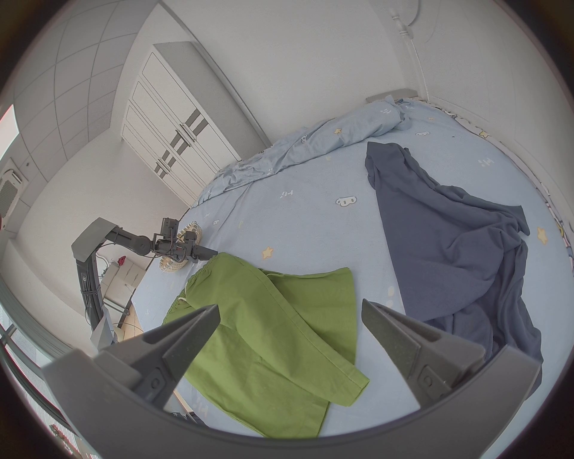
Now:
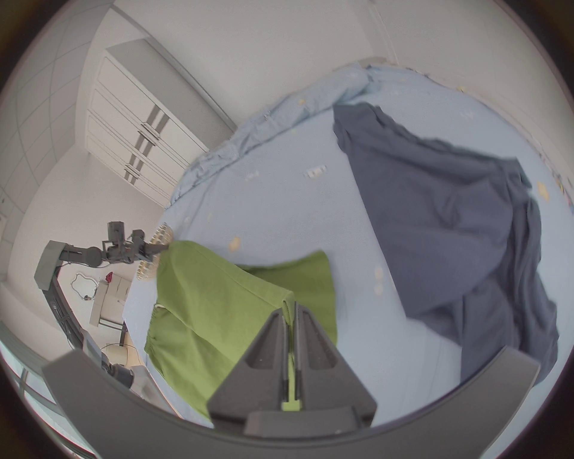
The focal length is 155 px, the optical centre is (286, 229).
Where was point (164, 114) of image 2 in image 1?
[204, 119]
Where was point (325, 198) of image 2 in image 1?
[353, 226]
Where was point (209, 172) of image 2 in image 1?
[242, 182]
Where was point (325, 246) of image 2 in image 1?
[350, 265]
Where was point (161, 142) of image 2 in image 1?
[196, 144]
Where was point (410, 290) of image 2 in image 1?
[413, 306]
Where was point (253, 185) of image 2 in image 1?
[288, 202]
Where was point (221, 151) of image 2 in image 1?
[256, 165]
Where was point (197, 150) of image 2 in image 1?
[230, 157]
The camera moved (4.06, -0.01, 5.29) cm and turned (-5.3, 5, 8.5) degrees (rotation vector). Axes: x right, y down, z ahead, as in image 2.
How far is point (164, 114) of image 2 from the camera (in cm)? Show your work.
Same point in image 1: (204, 119)
Lens distortion: too large to triangulate
Depth: about 88.2 cm
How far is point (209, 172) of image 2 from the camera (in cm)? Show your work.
Same point in image 1: (242, 182)
Lens distortion: too large to triangulate
Depth: about 77.2 cm
